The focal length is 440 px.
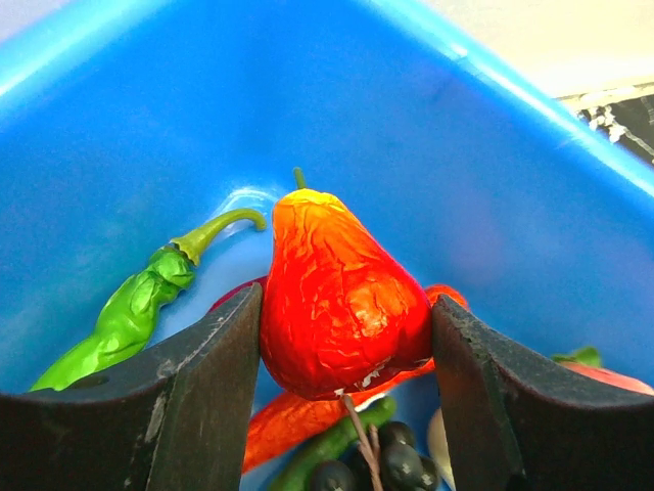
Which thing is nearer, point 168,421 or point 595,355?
point 168,421

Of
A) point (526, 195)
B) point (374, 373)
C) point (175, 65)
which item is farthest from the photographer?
point (526, 195)

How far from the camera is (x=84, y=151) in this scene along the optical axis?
139 millimetres

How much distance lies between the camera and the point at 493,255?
20.8 centimetres

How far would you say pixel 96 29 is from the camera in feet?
0.405

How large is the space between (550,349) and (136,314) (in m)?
0.202

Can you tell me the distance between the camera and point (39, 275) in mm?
153

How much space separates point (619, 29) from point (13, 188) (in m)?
0.400

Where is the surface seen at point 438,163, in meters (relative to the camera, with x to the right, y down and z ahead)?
(0.048, -0.035, 0.188)

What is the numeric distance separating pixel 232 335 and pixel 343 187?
0.444ft

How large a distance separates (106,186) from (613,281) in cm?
20.8

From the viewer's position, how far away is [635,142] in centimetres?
36.3

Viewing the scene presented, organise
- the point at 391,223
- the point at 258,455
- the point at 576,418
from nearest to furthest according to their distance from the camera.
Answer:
the point at 576,418, the point at 258,455, the point at 391,223

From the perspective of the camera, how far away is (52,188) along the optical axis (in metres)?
0.136

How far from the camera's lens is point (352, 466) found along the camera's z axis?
0.180 metres

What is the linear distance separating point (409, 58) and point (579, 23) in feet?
0.717

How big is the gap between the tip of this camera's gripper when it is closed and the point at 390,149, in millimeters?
81

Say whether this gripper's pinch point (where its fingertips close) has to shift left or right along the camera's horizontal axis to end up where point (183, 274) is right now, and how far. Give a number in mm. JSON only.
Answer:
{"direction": "left", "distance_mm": 72}

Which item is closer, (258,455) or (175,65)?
(258,455)

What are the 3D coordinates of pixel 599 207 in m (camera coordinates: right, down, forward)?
(0.107, -0.015, 0.166)

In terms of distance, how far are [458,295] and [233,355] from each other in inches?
6.49

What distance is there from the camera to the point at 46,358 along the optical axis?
0.181 m

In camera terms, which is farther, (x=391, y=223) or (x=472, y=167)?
(x=391, y=223)

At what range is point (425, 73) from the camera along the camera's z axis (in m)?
0.165

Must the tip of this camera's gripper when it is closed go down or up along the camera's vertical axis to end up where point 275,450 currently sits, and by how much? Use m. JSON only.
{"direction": "down", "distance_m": 0.063}

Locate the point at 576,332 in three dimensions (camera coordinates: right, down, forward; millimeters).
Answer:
(125, 43, 211)

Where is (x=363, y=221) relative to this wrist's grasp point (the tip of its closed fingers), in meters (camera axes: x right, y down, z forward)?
(0.013, -0.033, 0.087)
